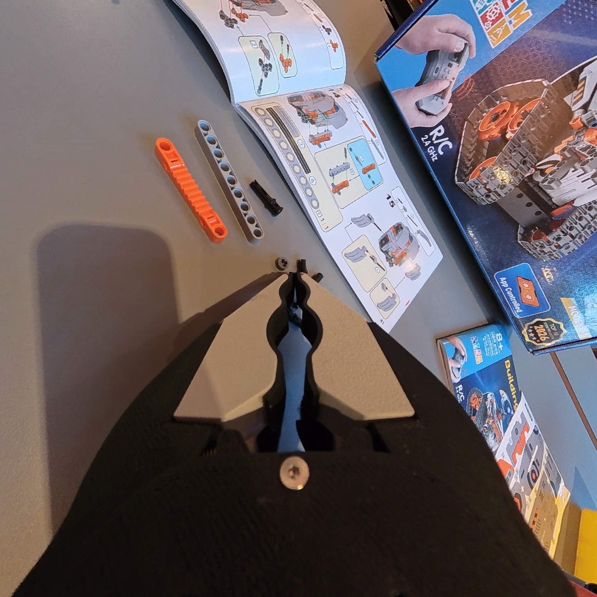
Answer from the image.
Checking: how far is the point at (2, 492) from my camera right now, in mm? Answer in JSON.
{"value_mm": 81}
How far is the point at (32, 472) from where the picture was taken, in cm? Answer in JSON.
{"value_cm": 8.5}
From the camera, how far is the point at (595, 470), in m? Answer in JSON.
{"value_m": 0.343}
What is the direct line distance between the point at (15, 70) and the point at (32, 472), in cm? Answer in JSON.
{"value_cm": 15.9}
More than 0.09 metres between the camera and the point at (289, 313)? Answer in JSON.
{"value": true}
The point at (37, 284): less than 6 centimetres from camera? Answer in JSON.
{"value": false}
